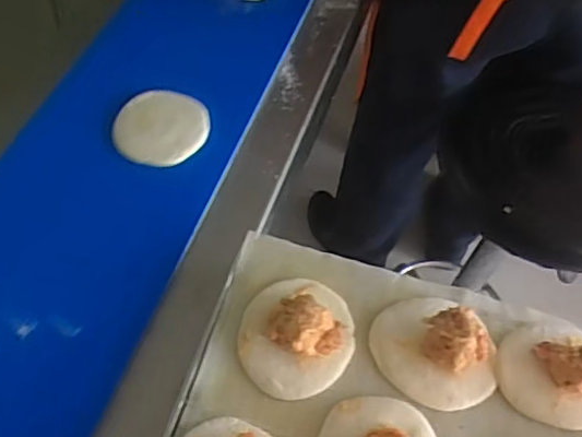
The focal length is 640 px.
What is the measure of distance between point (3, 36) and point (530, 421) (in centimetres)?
153.3

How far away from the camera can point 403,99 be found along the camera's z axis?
0.953 metres

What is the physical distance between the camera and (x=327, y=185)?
1552mm

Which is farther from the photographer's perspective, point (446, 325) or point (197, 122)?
point (197, 122)

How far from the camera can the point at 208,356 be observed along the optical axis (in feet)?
1.561

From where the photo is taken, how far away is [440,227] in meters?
1.447

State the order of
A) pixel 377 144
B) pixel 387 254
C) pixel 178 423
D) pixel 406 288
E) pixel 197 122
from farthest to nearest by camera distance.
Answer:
pixel 387 254, pixel 377 144, pixel 197 122, pixel 406 288, pixel 178 423

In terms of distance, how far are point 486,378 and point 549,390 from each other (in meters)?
0.046

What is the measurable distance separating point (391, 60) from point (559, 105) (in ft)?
0.814

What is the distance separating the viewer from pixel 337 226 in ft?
4.500

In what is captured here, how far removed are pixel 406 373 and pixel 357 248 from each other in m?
0.883

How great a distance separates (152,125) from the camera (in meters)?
0.613

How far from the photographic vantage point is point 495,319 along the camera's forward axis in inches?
20.74

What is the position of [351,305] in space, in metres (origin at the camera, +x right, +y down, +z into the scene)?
(0.048, 0.069, 0.513)

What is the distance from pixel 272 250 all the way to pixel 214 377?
117mm

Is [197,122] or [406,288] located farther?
[197,122]

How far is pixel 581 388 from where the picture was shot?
1.540ft

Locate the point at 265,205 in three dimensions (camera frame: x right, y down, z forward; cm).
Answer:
(-2.3, -1.2, 59.6)

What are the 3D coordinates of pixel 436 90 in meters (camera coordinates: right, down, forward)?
(0.204, -0.180, 0.912)

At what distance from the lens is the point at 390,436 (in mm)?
425

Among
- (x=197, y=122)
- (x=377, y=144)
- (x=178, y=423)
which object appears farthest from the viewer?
(x=377, y=144)

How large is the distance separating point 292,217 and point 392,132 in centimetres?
54.5

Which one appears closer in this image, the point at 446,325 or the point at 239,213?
the point at 446,325
